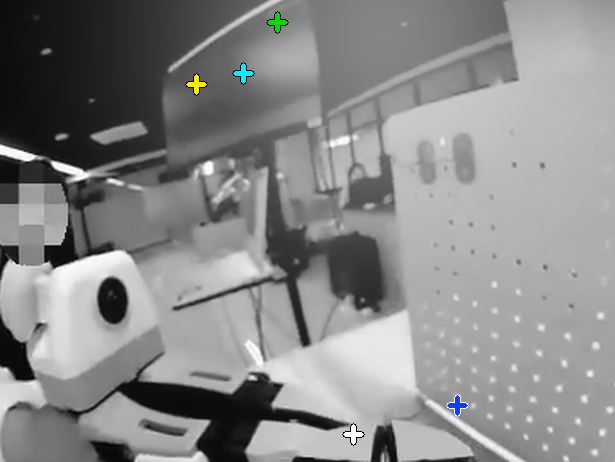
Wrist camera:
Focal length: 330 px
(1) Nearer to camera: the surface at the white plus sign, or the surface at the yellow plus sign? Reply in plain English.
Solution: I'd say the surface at the white plus sign.
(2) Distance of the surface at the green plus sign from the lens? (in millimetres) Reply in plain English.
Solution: Looks like 647 mm.
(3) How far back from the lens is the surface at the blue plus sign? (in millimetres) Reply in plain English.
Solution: About 325 mm from the camera.
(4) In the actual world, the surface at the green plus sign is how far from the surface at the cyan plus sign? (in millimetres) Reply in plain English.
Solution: Best guess: 141 mm.
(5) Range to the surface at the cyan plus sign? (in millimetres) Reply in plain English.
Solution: It's roughly 722 mm from the lens.
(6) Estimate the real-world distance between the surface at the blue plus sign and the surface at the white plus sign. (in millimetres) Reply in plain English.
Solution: approx 316 mm
